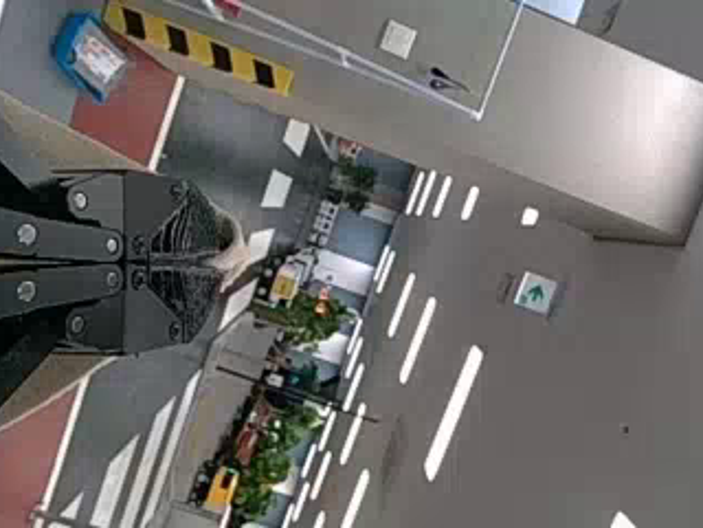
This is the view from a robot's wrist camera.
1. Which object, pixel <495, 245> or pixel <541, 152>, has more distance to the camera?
pixel <495, 245>
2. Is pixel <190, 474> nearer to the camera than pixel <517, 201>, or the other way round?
pixel <517, 201>
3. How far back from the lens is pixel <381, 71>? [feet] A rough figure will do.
6
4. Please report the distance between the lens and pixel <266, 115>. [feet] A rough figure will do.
17
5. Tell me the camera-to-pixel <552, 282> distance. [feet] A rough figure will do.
10
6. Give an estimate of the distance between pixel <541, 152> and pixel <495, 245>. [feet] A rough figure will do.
9
